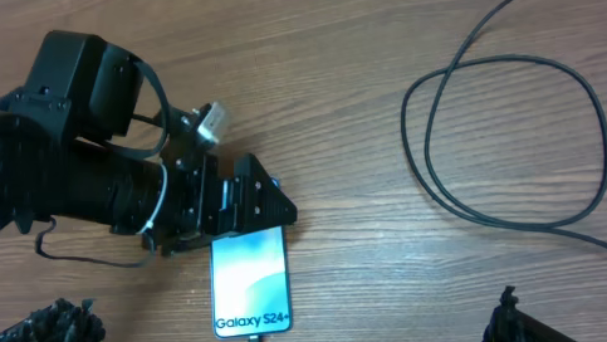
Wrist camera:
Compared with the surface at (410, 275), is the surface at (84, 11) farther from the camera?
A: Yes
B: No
A

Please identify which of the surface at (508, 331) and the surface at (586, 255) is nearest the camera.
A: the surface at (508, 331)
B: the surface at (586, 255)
A

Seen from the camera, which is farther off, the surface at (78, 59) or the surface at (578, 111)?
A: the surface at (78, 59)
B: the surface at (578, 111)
B

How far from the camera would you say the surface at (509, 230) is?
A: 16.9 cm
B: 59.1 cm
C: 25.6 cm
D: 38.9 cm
D

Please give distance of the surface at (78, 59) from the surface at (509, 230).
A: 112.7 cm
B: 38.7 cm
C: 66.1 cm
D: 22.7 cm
B

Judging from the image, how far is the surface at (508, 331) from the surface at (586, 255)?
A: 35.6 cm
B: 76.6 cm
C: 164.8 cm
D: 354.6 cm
A

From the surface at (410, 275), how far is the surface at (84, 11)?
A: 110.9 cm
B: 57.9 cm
B

